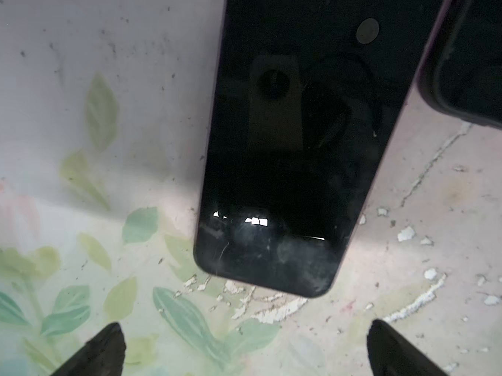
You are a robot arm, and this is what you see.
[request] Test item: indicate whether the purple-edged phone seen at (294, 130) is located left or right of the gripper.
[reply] right
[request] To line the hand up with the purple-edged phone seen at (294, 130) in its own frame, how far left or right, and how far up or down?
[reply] right 0.02 meters, up 0.06 meters
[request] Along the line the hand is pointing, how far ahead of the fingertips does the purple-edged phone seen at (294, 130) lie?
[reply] ~0.04 meters
